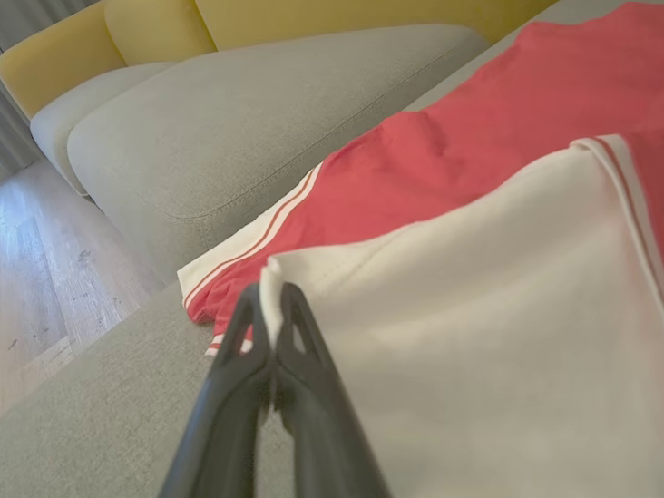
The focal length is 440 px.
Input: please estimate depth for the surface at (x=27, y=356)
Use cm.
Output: 99.8
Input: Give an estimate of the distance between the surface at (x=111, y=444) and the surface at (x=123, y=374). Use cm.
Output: 5.3
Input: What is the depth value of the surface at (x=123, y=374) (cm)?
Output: 24.9
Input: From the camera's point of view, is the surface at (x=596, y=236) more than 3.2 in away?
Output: yes
